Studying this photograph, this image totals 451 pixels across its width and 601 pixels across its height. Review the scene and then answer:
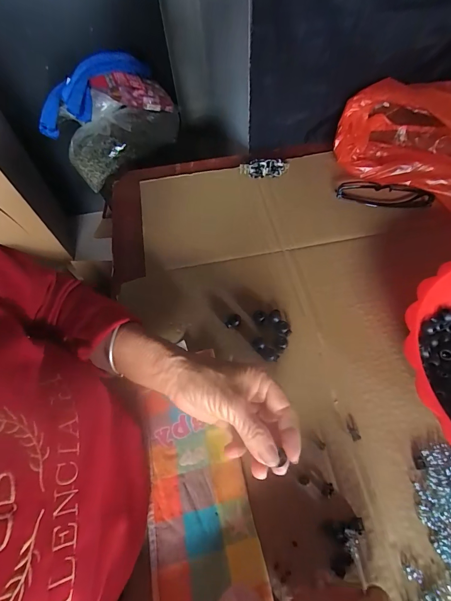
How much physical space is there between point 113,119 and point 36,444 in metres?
0.863

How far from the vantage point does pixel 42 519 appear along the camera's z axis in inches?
7.29

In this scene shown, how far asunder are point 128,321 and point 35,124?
3.097 ft

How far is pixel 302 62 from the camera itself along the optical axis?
0.452 metres

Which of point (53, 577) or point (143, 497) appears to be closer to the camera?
point (53, 577)

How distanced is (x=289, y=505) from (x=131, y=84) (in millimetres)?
922

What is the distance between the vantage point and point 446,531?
27.0 centimetres

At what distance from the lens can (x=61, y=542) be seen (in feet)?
0.634

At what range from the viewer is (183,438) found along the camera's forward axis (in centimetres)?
32.1

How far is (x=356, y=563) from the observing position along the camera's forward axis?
0.263m

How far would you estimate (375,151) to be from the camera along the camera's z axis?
50.5 centimetres

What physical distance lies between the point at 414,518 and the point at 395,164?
17.64 inches

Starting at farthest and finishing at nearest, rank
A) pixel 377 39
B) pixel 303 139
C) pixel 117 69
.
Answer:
pixel 117 69
pixel 303 139
pixel 377 39

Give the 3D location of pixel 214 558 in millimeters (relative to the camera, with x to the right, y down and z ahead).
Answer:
(-10, 223, 270)

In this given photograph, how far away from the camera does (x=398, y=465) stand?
11.85 inches

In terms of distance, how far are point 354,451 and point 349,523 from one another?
6.0 centimetres

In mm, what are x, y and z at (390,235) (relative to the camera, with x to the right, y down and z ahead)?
(230, -91, 436)

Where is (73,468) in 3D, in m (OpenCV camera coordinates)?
(-0.106, 0.117, 0.218)

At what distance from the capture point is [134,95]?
777mm

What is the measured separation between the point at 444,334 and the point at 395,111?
0.383 metres

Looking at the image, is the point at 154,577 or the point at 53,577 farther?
the point at 154,577

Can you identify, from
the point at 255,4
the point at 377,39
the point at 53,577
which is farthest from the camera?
the point at 377,39
